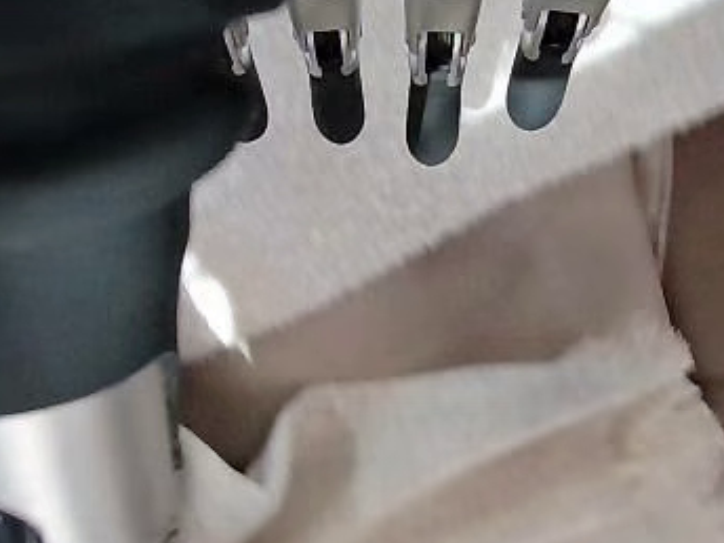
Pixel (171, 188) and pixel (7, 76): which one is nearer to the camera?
pixel (7, 76)
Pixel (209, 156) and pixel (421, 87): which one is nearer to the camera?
pixel (209, 156)
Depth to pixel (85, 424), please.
about 0.14m
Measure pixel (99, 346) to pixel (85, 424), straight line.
about 0.02m
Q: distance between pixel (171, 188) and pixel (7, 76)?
about 0.03m
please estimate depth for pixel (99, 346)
about 0.13m
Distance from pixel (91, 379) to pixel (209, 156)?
about 0.05m
